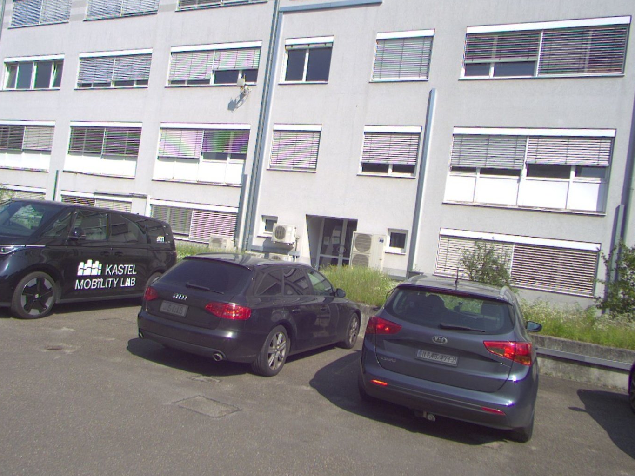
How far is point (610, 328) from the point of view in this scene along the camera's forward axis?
28.7 feet

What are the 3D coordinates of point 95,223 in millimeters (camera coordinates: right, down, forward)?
(-4149, -264, 8373)

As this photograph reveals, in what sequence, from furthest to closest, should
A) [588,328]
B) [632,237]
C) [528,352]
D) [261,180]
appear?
[261,180] → [632,237] → [588,328] → [528,352]

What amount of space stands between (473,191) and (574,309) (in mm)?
4808

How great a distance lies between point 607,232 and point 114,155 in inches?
719

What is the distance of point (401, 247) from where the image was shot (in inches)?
596

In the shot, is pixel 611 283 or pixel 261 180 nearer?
pixel 611 283

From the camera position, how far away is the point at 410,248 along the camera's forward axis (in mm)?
14836

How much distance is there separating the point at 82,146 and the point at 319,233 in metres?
12.7

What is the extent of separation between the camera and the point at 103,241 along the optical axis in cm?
826

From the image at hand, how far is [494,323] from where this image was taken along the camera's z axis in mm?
4339

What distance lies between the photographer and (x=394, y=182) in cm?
1519

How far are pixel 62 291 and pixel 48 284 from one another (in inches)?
14.9

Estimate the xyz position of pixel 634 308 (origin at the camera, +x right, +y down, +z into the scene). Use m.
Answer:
(7.51, 1.62, 11.26)

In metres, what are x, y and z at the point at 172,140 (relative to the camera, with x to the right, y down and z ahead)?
(-5.92, -3.82, 18.60)

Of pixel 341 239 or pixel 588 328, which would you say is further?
pixel 341 239

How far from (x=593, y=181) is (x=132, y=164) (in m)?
16.8

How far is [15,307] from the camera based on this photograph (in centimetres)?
663

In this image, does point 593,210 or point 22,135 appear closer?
point 593,210

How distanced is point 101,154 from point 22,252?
572 inches

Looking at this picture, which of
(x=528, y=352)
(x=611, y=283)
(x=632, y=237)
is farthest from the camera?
(x=632, y=237)

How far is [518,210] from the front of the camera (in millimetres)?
13855

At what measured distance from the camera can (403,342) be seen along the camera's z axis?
4459 mm
